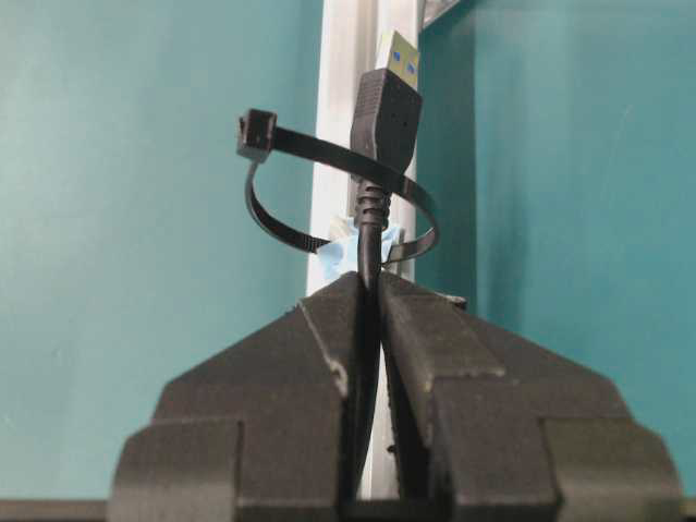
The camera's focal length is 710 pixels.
camera range to the point at <527, 439> (millimetres):
70
distance between the point at <167, 402> and the point at <655, 171> (millimetres):
196
distance the point at <447, 190> to the point at <253, 118> (millimetres):
114
measured depth of the point at <655, 171> (millimetres):
227
depth order the point at <253, 118> vs the point at <447, 190> - farther:
point at <447, 190>
the point at <405, 111> z-depth (millimetres):
169
depth reading for the point at <582, 70> (millimetres):
241
